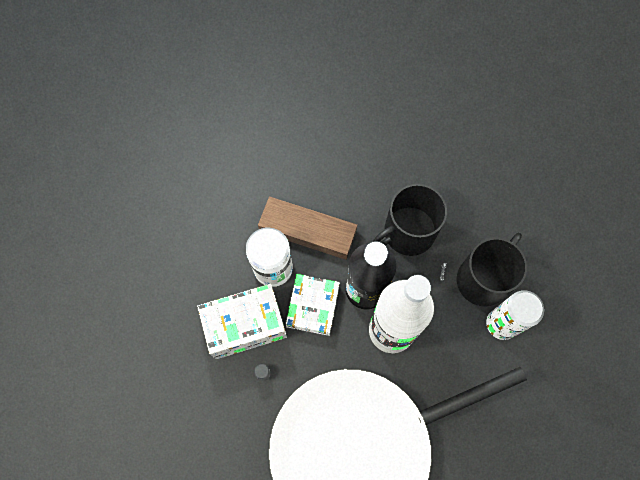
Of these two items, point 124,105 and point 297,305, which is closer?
point 297,305

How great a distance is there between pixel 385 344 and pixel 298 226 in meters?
0.247

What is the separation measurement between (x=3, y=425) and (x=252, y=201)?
0.536 metres

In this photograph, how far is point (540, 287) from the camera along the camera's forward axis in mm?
1058

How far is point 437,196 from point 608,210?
1.079 ft

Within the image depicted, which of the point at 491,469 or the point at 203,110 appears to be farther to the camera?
the point at 203,110

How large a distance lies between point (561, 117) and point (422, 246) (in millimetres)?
382

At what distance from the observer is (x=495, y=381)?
3.107 feet

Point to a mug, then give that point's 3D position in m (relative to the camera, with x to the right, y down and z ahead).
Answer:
(414, 218), at (0.164, -0.037, 1.093)

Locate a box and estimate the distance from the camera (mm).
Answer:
(241, 321), 977 mm

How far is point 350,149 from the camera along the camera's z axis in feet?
3.733

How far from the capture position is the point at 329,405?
998mm

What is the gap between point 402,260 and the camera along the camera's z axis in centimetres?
107.4

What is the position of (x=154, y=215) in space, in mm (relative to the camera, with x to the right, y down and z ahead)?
(-289, -43, 1101)

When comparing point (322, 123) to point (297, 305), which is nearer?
point (297, 305)

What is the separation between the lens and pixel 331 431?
98.6 cm

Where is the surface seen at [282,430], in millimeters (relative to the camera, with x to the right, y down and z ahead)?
(-57, 291, 964)

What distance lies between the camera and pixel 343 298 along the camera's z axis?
105.4cm

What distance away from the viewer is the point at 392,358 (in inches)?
40.30
